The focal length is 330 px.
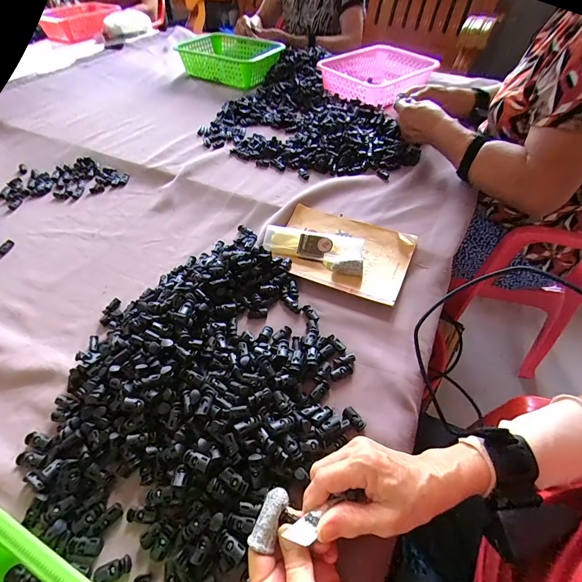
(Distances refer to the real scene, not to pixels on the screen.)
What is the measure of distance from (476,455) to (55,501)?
387 mm

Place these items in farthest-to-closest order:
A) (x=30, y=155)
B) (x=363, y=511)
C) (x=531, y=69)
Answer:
(x=30, y=155) > (x=531, y=69) > (x=363, y=511)

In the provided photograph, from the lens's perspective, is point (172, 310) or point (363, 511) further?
point (172, 310)

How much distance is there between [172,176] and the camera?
2.173 feet

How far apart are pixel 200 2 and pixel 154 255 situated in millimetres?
2075

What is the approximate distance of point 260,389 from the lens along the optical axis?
347 millimetres

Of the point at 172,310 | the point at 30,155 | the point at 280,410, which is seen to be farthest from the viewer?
the point at 30,155

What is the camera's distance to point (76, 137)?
765 mm

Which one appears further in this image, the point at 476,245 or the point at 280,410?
the point at 476,245

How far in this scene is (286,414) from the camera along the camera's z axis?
0.340 meters

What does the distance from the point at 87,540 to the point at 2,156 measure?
825mm

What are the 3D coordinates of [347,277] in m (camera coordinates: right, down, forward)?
(0.084, -0.021, 0.484)

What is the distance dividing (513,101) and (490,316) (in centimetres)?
65.5

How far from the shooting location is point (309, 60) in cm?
90.0

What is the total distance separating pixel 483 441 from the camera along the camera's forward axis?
0.294 metres

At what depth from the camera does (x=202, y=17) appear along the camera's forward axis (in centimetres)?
190.0

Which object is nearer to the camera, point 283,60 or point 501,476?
point 501,476

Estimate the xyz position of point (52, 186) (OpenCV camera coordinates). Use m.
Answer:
(-0.477, -0.209, 0.656)

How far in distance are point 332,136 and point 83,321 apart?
22.63 inches

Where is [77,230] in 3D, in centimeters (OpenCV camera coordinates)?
(-37.6, -10.6, 57.7)

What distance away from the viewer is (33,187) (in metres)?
0.650

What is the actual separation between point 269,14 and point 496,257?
1.270 m

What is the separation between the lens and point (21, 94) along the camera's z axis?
0.940 m
